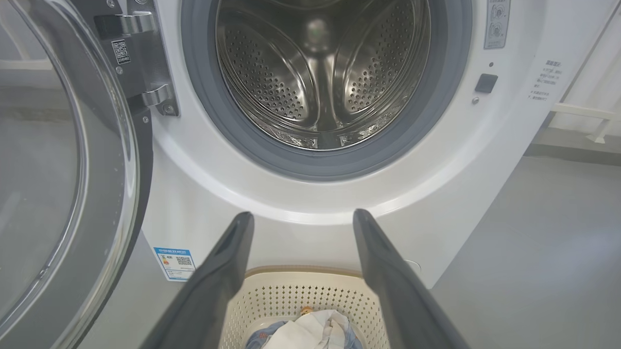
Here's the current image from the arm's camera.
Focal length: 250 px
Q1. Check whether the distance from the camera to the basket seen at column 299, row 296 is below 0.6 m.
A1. Yes.

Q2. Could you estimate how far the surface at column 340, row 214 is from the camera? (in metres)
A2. 0.428 m, roughly.

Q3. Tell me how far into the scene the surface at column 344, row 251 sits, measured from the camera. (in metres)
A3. It's about 0.471 m away.

